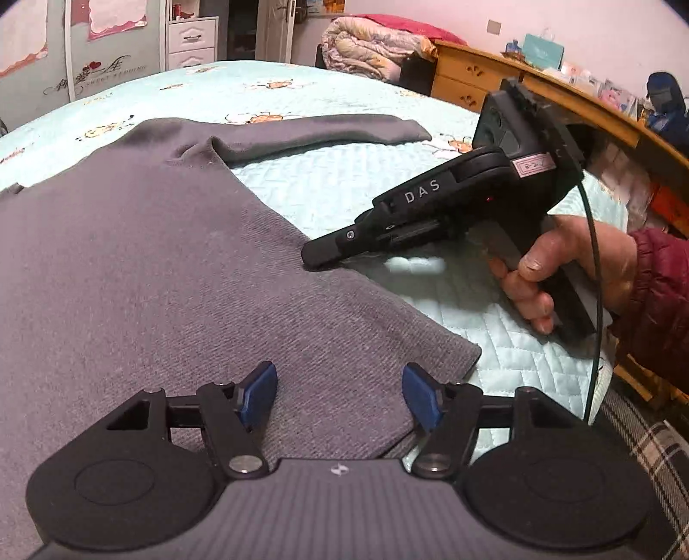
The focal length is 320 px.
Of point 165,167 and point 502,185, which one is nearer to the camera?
point 502,185

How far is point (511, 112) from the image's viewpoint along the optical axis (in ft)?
0.539

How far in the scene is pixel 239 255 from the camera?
205 millimetres

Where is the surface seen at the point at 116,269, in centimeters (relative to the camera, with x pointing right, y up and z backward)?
(-15.4, 1.5, -18.3)

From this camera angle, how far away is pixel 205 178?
0.896 ft

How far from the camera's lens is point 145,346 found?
0.146m

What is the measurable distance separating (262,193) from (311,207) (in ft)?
0.167

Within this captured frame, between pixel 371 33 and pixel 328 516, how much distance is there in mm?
1789

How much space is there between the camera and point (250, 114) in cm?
48.6

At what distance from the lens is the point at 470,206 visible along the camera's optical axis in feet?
0.575

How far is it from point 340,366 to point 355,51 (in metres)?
1.727

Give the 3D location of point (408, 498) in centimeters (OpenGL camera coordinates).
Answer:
(1.4, -4.0, -5.1)

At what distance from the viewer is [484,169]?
0.146 meters

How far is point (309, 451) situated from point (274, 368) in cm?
4.0

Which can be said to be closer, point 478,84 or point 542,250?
point 542,250

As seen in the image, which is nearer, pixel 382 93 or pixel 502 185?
pixel 502 185

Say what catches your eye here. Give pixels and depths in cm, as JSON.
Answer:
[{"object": "grey sweater", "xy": [151, 259], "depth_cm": 19.4}, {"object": "wooden desk", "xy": [474, 73], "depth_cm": 109.3}, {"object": "mint quilted bedspread", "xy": [474, 310], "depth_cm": 19.7}]

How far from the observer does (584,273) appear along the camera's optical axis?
17.4 centimetres
